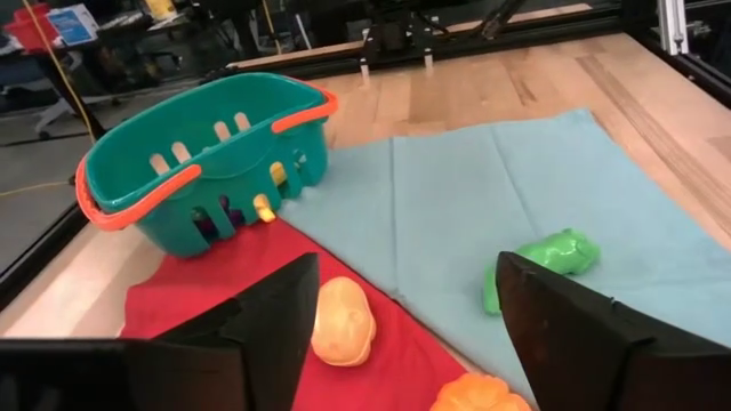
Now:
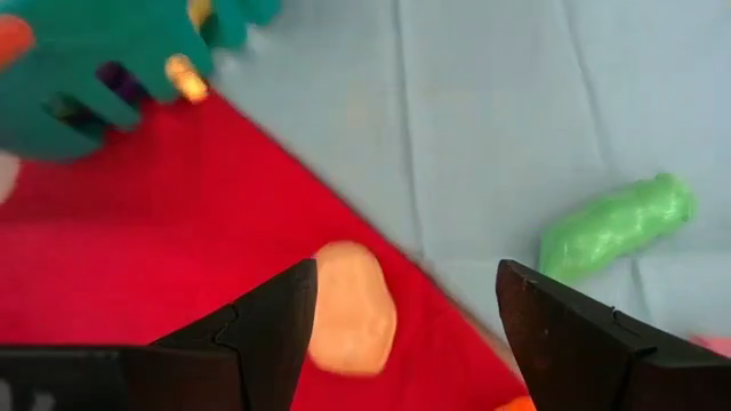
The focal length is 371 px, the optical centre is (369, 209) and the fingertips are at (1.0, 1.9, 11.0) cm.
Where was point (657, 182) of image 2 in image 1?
[562, 233]
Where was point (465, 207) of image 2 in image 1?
[431, 264]
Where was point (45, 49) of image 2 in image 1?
[201, 181]
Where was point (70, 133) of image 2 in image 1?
[196, 233]
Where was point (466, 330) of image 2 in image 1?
[431, 342]
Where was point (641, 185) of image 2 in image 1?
[551, 236]
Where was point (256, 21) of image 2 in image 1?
[309, 184]
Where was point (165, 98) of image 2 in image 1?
[250, 220]
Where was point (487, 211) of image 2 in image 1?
[446, 266]
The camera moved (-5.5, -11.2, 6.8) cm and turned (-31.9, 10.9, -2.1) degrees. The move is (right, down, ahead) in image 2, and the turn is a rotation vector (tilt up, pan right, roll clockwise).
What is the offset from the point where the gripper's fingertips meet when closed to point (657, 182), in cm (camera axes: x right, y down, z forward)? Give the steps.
In image 1: (562, 233)
Lens distortion: small
With the camera's turn undone = (562, 233) rotated by (31.9, -10.9, 2.1) degrees = (498, 23)
Disparity in x = 498 − 657 = -159 px
Pixels from centre = 498 − 369 = 129 px
Depth = (focal length × move right − pixels from centre × move ahead) ÷ disparity = (371 × (-5.5) − 129 × 6.8) ÷ (-159) = (-2040.5 − 877.2) ÷ (-159) = -2917.7 ÷ (-159) = 18.4 cm
Right of the camera ≈ 14.5 cm
Down from the camera ≈ -1.4 cm
From the fingertips = (right, down, depth) − fingertips = (14.5, -1.4, 18.4) − (1.0, 1.9, 11.0) = (13.5, -3.3, 7.4) cm
Would the fingertips close on that exact spot? no
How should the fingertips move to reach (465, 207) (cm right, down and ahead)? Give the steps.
In image 1: (431, 264)
Lens distortion: small
With the camera's turn undone = (431, 264) rotated by (31.9, -10.9, 2.1) degrees = (362, 49)
Disparity in y = 49 − 207 = -158 px
Pixels from centre = 49 − 209 = -160 px
Depth = (focal length × move down − pixels from centre × move ahead) ÷ disparity = (371 × (-11.2) − (-160) × 6.8) ÷ (-158) = (-4155.2 − (-1088)) ÷ (-158) = -3067.2 ÷ (-158) = 19.4 cm
Right of the camera = (x − centre x) × depth ÷ focal length = (465 − 369) × 19.4 ÷ 371 = 5.0 cm
Down from the camera = (y − centre y) × depth ÷ focal length = (207 − 209) × 19.4 ÷ 371 = -0.1 cm
From the fingertips = (right, down, depth) − fingertips = (5.0, -0.1, 19.4) − (1.0, 1.9, 11.0) = (4.0, -2.0, 8.4) cm
Would the fingertips close on that exact spot? no
